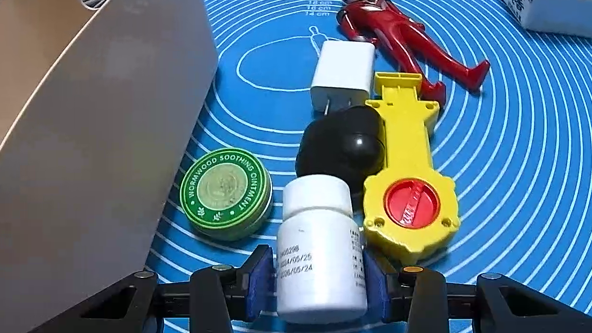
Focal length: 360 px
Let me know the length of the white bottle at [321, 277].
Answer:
about 5.9 cm
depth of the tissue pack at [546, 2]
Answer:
about 23.6 cm
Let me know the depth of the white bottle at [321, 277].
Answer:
about 12.0 cm
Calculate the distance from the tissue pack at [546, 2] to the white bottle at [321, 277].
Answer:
about 28.9 cm
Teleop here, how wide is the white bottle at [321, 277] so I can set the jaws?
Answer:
about 3.2 cm
